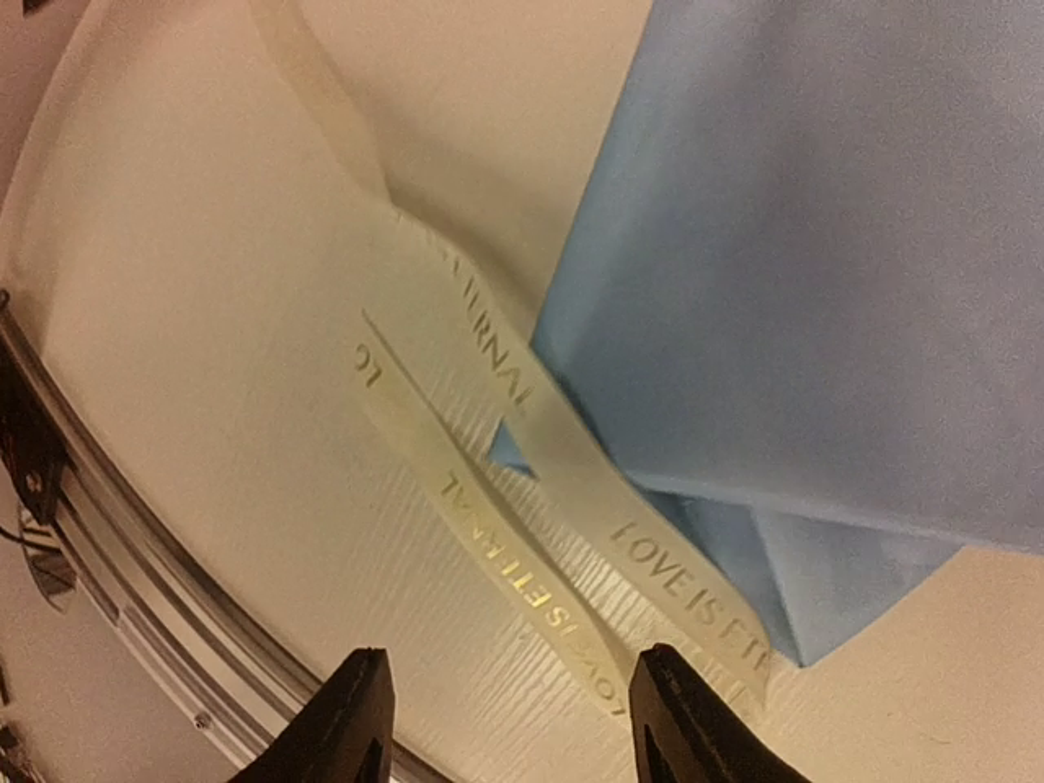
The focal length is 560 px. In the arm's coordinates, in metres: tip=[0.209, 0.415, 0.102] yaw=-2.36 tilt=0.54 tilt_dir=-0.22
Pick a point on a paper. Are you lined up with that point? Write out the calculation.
Paper: pixel (814, 245)
Going straight down, the gripper lands at: (602, 538)
Offset right in the picture ≈ 0.064 m
Offset up in the picture ≈ 0.090 m
Picture right, in the arm's axes = (cos(yaw), sin(yaw)) = (cos(-2.36), sin(-2.36)) = (-0.710, -0.704)
Picture up, in the arm's axes = (-sin(yaw), cos(yaw)) = (0.704, -0.710)
Move = offset right * picture right + offset up * picture up = 0.064 * (-0.710, -0.704) + 0.090 * (0.704, -0.710) = (0.018, -0.109) m
New position = tip + move = (0.209, 0.415) + (0.018, -0.109) = (0.227, 0.306) m
Length of the move = sqrt(0.018^2 + (-0.109)^2) = 0.110 m
Lined up (within 0.02 m)? 0.110 >= 0.02, so no
